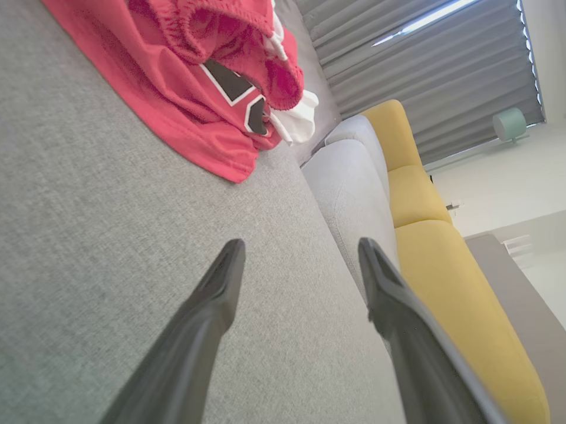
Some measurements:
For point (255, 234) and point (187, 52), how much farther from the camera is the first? 0.048 meters.
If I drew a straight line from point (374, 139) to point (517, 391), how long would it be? 1.903 meters.
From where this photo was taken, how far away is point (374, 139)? 2.257 meters.
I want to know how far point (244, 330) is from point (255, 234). 0.077 meters.
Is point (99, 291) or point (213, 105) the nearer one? Point (99, 291).
